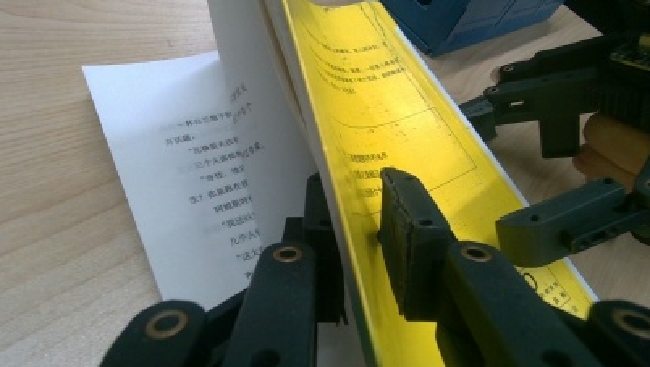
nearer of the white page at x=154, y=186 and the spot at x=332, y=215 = the spot at x=332, y=215
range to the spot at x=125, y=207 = 13 cm
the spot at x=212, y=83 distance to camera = 17 cm
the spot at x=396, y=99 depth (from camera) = 17 cm
